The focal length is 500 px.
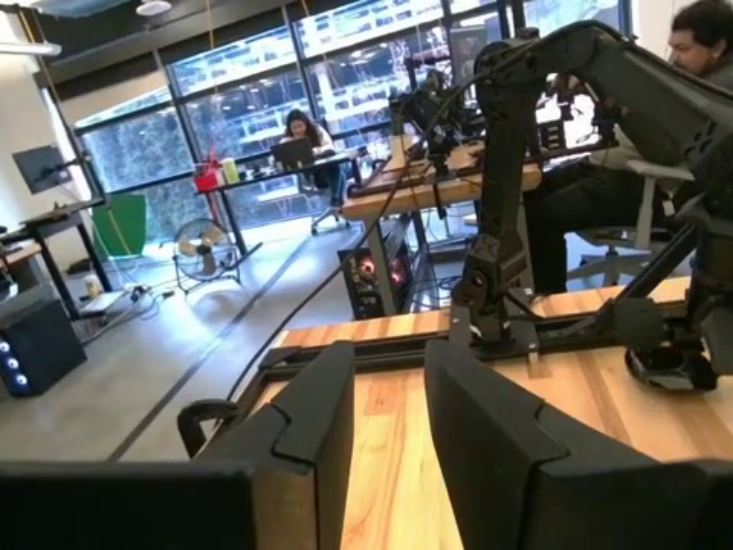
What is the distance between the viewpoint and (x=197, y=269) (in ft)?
14.170

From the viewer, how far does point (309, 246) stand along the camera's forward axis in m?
4.692

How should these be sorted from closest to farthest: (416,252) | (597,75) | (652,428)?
(597,75) → (652,428) → (416,252)

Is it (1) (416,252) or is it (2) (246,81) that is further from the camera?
(2) (246,81)

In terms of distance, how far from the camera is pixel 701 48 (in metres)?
1.891

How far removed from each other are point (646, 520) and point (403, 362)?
72.5cm

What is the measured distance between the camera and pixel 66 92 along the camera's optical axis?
4.782 meters

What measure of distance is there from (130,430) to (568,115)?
8.101ft

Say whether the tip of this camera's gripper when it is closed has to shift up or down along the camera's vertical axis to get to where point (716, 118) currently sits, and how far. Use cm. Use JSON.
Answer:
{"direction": "up", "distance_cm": 15.2}

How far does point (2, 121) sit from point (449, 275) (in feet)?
13.601

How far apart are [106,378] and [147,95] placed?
2977 mm

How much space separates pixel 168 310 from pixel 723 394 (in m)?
3.935

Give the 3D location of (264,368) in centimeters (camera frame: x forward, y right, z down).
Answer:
(81.8, -17.0, 15.7)

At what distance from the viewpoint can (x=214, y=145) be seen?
479.0 centimetres

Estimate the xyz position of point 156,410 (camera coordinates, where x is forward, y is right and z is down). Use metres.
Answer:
(2.486, -1.081, 0.695)

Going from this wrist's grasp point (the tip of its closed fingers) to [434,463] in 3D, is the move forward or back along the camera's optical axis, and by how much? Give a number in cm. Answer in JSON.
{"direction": "forward", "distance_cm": 44.2}

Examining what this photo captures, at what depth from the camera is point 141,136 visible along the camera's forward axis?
482.8 cm

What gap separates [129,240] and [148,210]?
1.374 feet

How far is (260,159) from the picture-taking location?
4464 millimetres

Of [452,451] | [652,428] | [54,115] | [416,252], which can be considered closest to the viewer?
[452,451]

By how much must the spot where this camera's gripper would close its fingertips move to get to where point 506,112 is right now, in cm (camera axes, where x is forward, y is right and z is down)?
(45.2, 15.1, -20.3)

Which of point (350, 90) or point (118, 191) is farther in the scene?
point (118, 191)

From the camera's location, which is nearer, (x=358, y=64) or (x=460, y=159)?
(x=460, y=159)

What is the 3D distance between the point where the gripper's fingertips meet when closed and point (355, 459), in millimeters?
517

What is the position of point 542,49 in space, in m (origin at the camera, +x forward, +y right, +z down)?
(0.504, 0.177, -0.227)

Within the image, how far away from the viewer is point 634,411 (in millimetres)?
556

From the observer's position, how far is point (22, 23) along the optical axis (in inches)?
174.19
